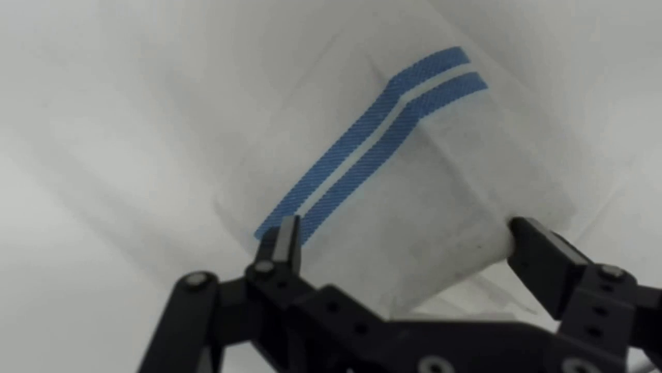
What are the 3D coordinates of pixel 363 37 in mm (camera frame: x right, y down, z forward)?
(16, -79, 200)

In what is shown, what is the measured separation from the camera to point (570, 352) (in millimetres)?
76

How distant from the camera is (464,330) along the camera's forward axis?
0.307ft

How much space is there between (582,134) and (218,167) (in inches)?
8.83

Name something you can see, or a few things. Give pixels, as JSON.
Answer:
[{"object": "towel", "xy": [440, 171]}]

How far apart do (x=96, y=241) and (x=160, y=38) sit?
5.05 inches

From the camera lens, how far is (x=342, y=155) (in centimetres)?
20.7

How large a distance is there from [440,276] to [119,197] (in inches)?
7.30

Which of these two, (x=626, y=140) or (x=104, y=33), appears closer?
(x=104, y=33)

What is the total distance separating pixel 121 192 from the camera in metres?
0.22

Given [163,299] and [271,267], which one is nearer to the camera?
[271,267]

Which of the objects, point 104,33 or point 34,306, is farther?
point 34,306

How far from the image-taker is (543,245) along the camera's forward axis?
13.7cm

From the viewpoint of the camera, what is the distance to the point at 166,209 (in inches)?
9.00

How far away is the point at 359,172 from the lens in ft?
0.66

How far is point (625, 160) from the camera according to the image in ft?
0.81

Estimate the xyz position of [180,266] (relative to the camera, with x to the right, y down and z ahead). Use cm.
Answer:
(-9.8, 5.0, 24.4)

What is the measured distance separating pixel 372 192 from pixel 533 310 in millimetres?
148
